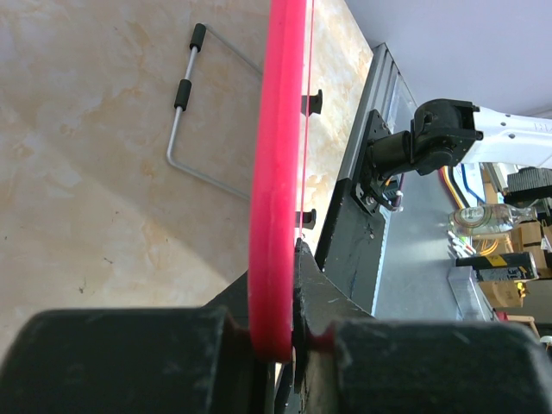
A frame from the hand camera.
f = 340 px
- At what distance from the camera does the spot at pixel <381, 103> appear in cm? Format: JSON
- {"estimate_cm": 63.8}
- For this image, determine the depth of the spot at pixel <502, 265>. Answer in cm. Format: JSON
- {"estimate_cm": 69.9}
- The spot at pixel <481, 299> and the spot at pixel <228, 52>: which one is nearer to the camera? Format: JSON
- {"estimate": "spot at pixel <228, 52>"}
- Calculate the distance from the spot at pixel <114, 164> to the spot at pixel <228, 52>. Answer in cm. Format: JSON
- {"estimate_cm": 18.4}
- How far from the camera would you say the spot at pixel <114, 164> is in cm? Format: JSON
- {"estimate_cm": 23.8}
